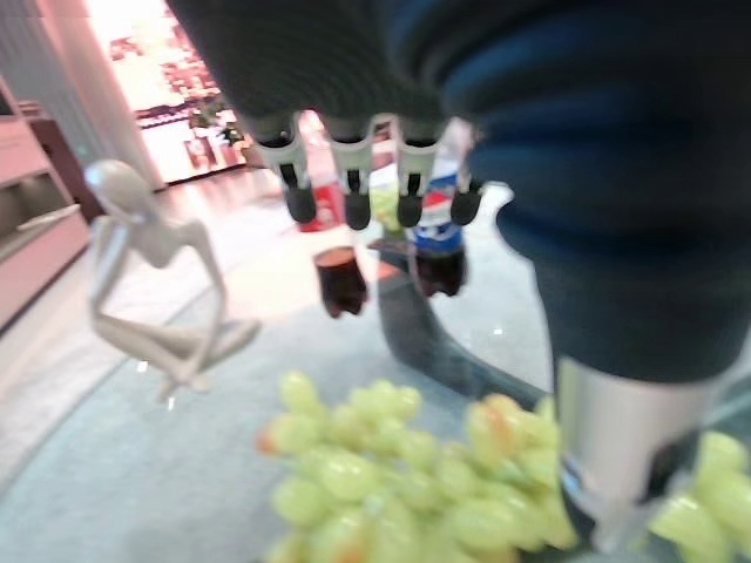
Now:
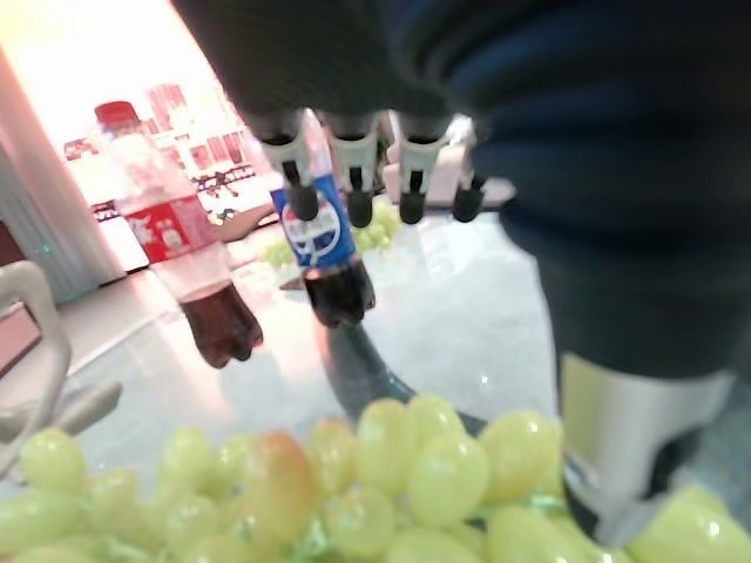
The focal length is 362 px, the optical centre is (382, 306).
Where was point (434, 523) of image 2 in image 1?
hidden
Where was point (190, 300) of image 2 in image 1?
[324, 270]
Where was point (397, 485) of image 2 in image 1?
[550, 456]
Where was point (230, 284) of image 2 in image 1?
[352, 258]
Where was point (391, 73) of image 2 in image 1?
on the gripper
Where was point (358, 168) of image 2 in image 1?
on the gripper
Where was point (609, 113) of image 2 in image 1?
on the gripper
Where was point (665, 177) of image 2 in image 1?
on the gripper
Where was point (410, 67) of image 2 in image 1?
on the gripper
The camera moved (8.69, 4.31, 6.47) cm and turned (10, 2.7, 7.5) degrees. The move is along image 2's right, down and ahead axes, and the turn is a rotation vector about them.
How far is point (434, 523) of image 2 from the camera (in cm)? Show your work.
In image 1: hidden, so can't triangulate
Depth ~ 10.7 cm
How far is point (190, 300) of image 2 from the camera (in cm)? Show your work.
In image 1: (324, 270)
Lens distortion: small
Without the rotation = (324, 270) rotated by (-10, -2.7, -7.5) degrees = (306, 342)
Disparity in x = 306 - 190 = 116 px
Pixels from centre = 306 - 382 = -76 px
Depth = (focal length * move right - pixels from centre * move ahead) / disparity = (362 * 8.69 - (-76) * 6.47) / 116 = (3145.78 - (-491.72)) / 116 = 3637.5 / 116 = 31.4 cm
